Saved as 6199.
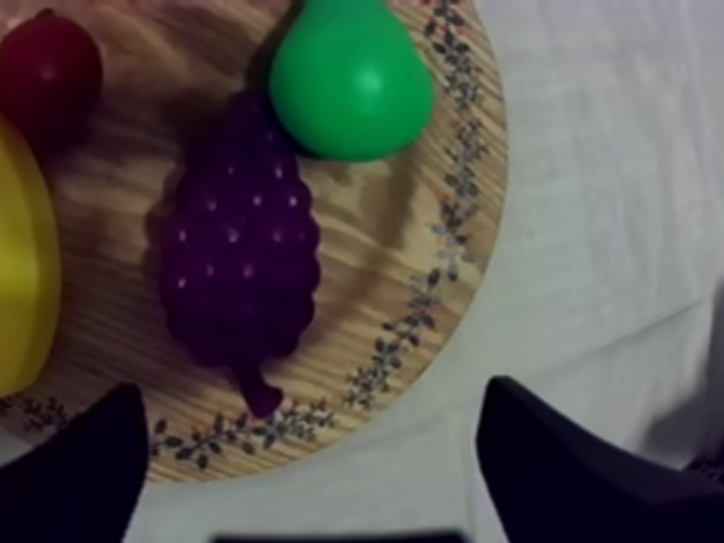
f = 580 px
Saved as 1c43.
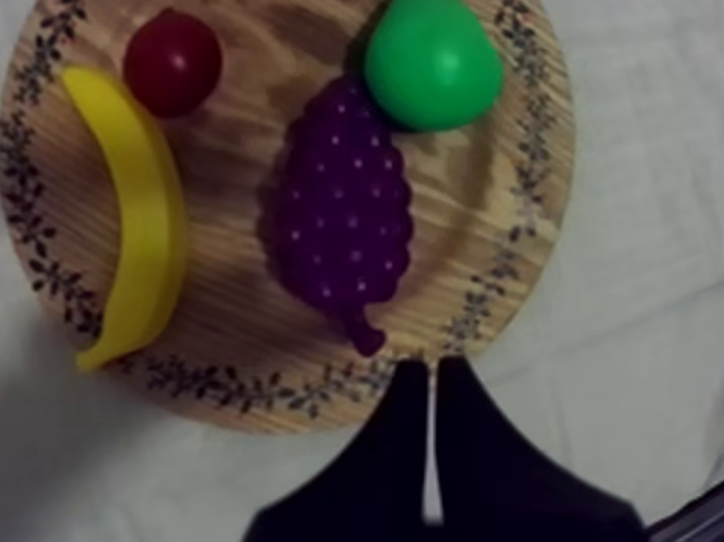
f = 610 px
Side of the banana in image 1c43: left.
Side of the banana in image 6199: left.
